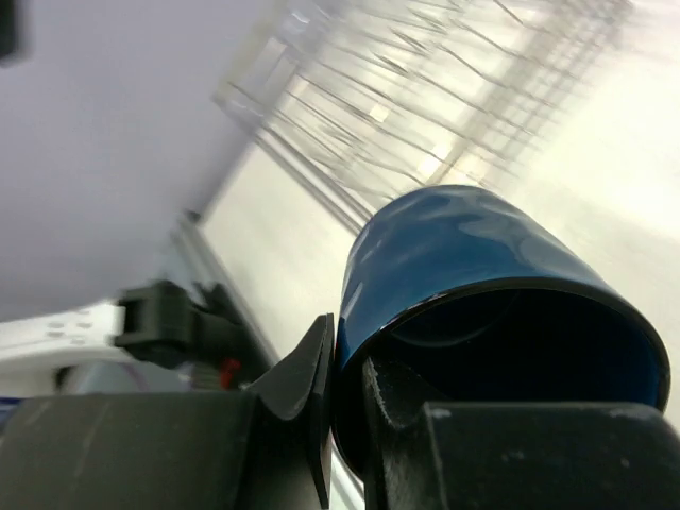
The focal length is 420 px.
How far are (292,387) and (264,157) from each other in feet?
2.054

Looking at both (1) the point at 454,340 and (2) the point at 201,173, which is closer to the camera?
(1) the point at 454,340

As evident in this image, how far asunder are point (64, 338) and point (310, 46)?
54.4cm

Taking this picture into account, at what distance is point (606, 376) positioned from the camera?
0.126 metres

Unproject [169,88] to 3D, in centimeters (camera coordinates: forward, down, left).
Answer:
(61.4, -25.6, 26.6)

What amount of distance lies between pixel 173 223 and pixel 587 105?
648mm

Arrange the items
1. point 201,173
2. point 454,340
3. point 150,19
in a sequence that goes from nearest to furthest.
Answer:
point 454,340, point 150,19, point 201,173

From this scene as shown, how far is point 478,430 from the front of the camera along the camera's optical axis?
0.034 meters

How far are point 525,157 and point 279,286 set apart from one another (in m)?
0.331

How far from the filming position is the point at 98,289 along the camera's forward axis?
2.414 ft

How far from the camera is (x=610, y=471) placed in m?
0.033

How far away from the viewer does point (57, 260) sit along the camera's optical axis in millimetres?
670

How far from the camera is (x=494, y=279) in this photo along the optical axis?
0.091 meters

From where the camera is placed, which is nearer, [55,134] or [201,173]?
[55,134]

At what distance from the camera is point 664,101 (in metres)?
0.325

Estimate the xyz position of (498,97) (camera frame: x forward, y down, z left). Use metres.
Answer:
(0.422, -0.167, -0.153)

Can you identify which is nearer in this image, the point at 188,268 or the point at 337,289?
the point at 337,289

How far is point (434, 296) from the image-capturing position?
9.3 centimetres

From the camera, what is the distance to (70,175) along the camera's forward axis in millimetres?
610

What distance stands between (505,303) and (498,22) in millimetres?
408

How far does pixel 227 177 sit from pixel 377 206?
364mm

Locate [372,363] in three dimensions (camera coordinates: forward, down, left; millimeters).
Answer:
(97, 24, -6)

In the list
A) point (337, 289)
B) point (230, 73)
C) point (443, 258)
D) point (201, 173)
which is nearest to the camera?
point (443, 258)
